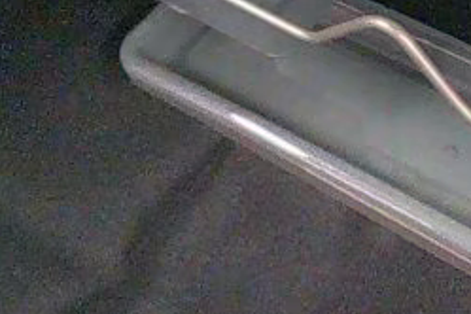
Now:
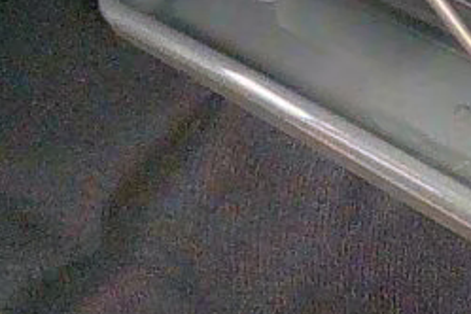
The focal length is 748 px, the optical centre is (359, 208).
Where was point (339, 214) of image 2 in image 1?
[341, 246]
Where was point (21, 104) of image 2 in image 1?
[49, 148]
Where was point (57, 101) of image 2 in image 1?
[82, 145]
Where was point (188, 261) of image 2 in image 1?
[203, 290]
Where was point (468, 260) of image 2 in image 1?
[457, 285]
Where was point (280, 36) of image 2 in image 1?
[286, 85]
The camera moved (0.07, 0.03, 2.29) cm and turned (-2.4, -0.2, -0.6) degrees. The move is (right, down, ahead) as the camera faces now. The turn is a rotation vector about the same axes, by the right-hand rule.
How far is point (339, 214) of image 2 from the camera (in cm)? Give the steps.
Same point in image 1: (341, 246)
Lens distortion: small
Without the rotation = (341, 246) rotated by (2.4, 0.2, 0.6) degrees = (343, 214)
Parallax in x = 343 - 339 = 4 px, too small to triangulate
Estimated depth ~ 21.9 cm
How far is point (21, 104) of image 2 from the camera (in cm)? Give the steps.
Same point in image 1: (49, 148)
Lens distortion: small
Without the rotation = (49, 148) rotated by (2.4, 0.2, 0.6) degrees = (52, 113)
Parallax in x = 52 - 21 = 31 px
Pixels from centre = 52 - 359 = -307 px
Depth = (focal length * move right - pixels from centre * move ahead) / parallax = (748 * 0.07 - (-307) * 2.29) / 31 = (52.36 - (-703.03)) / 31 = 755.39 / 31 = 24.4 cm
